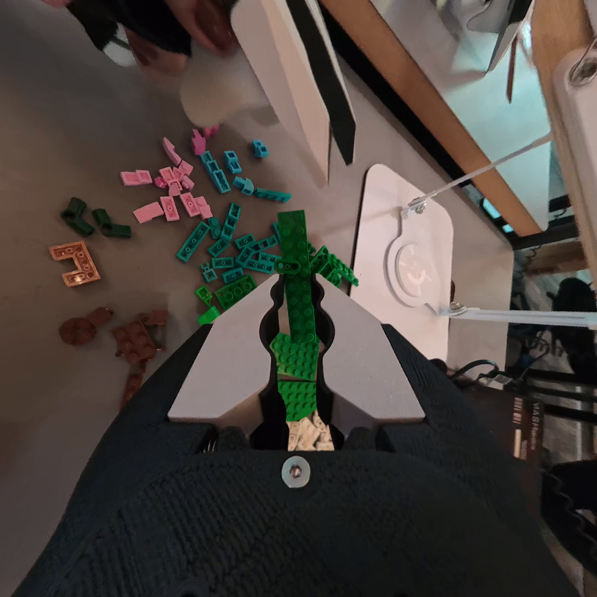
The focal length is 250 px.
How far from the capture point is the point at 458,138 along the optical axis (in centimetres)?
32.5

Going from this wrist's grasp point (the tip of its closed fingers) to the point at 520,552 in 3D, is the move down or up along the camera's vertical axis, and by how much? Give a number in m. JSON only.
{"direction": "down", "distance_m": 0.057}

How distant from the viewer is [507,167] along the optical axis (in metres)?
0.37

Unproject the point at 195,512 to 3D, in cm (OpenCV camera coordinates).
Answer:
(-1.8, 3.8, 4.5)

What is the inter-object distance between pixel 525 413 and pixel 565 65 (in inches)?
14.14

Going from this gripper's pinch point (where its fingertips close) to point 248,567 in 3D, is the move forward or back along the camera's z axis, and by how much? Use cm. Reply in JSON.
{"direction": "back", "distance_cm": 11.4}

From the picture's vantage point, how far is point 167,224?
0.18 meters

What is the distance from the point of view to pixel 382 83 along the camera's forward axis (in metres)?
0.31

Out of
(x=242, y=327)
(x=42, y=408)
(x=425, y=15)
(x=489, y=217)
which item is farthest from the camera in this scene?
(x=489, y=217)

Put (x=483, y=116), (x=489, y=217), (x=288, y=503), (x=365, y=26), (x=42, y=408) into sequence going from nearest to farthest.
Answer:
(x=288, y=503), (x=42, y=408), (x=365, y=26), (x=483, y=116), (x=489, y=217)

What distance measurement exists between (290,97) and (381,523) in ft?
0.41

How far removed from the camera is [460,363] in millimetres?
339

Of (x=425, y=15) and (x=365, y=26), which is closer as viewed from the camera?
(x=365, y=26)

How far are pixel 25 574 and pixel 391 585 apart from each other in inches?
8.00

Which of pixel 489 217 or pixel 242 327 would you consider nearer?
pixel 242 327

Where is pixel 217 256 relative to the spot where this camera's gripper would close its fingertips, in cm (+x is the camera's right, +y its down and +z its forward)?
(-6.2, -1.8, 3.8)

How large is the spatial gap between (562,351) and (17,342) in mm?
1841

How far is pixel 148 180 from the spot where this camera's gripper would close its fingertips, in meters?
0.12

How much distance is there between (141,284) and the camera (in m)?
0.17

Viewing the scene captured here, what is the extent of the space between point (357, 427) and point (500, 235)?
525 mm

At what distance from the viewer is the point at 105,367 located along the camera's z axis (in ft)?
0.50

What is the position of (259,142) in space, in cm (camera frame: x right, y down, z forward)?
(-3.3, -13.3, 21.4)

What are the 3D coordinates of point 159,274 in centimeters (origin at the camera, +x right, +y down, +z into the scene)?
(-9.5, -1.6, 17.2)

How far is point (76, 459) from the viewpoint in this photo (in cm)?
14.2

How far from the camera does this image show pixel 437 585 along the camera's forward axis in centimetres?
3.7

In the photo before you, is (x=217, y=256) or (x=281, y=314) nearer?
(x=217, y=256)

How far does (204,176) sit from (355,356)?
18.3cm
